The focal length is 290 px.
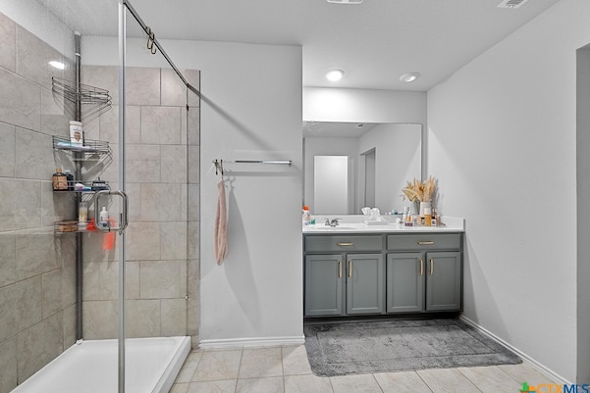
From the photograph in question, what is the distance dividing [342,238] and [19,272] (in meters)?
2.12

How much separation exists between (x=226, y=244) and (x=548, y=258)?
2193 mm

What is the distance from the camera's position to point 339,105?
10.5ft

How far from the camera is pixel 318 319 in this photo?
106 inches

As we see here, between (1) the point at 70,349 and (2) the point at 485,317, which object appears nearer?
(1) the point at 70,349

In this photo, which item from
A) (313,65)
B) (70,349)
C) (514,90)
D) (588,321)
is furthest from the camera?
(313,65)

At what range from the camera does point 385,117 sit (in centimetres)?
328

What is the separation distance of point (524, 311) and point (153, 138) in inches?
108

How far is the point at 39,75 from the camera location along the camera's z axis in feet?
3.45

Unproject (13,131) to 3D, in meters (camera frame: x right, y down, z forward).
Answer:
(-0.95, -0.22, 0.97)

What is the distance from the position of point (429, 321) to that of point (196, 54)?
3.08 metres

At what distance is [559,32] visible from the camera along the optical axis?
189 cm

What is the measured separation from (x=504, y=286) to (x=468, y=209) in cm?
70

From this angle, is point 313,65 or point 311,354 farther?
point 313,65

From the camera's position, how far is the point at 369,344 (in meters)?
2.31

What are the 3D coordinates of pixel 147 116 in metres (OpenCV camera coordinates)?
(-0.84, -0.46, 1.66)

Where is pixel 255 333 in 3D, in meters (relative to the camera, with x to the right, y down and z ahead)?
(-0.31, 1.09, 2.31)

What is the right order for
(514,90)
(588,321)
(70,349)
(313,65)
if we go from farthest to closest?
(313,65)
(514,90)
(588,321)
(70,349)

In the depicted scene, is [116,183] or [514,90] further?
[514,90]

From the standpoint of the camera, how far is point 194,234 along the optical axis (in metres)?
2.25

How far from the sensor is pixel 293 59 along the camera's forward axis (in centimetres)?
237

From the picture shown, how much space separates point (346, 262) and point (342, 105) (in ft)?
5.52

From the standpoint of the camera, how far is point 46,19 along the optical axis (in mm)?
1073
